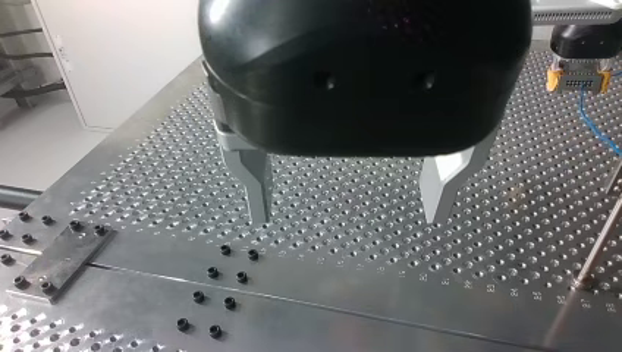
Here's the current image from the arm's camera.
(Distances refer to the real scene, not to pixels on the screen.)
The estimated distance from point 588,279 to point 371,305 is 8.0 inches.
Seen from the camera, point 496,159 lies at a depth of 22.4 inches.
From where the picture was taken, point 211,126 is about 25.8 inches away.
From point 182,253 to point 536,163 it is 17.1 inches.
Looking through the camera, point 371,305 is about 15.6 inches away.
